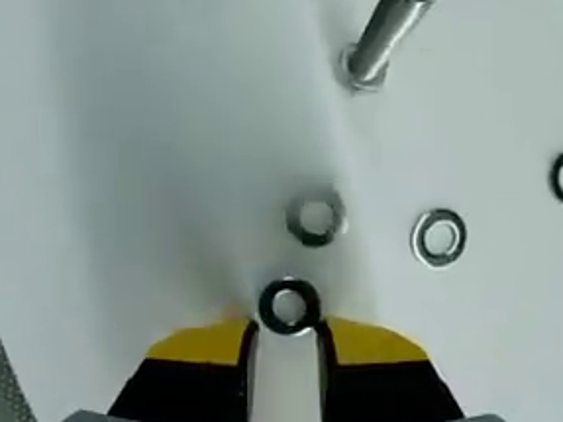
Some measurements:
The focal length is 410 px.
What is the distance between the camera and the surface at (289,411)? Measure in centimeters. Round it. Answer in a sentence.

It's 13 centimetres away.

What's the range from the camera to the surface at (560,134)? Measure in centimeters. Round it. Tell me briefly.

Roughly 13 centimetres from the viewpoint.

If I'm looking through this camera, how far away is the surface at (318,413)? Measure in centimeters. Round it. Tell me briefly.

Depth: 14 centimetres.

